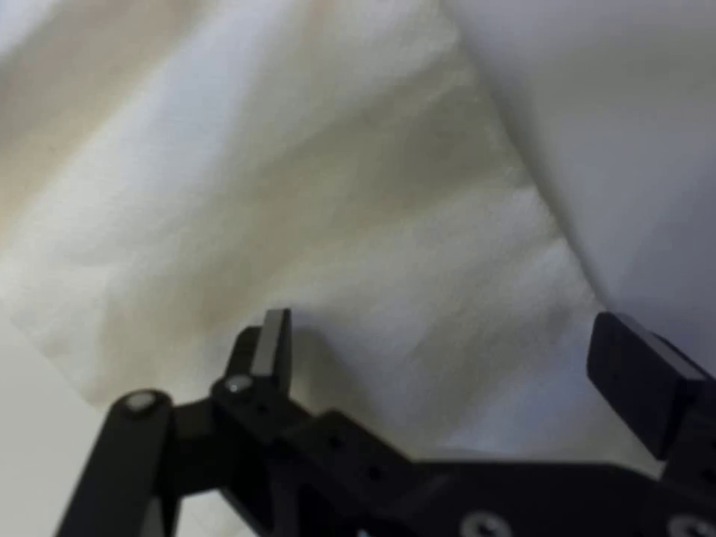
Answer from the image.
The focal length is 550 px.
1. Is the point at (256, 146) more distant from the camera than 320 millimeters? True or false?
false
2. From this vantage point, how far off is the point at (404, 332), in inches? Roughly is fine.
That's 6 inches.
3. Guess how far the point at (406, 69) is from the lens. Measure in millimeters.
Around 148 millimeters.
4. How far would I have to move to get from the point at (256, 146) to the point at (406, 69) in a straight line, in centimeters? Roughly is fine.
Looks like 5 centimeters.
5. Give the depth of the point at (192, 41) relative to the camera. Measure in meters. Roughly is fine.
About 0.15 meters.
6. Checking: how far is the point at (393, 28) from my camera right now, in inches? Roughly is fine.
Maybe 6 inches.
